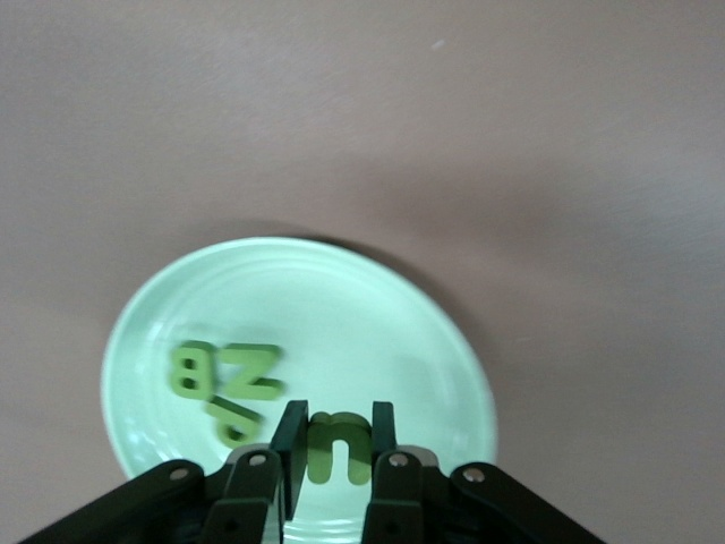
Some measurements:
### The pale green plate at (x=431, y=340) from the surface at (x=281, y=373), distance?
0.083 m.

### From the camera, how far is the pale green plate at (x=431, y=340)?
0.214 m.

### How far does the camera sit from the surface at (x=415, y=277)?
0.216 m.

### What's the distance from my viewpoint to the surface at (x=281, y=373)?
0.237 m.

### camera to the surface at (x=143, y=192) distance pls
0.222 m.

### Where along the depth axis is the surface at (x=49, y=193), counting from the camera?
0.228 m.

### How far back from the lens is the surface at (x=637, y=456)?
0.228 m.

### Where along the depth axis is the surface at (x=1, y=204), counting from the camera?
0.234 m.

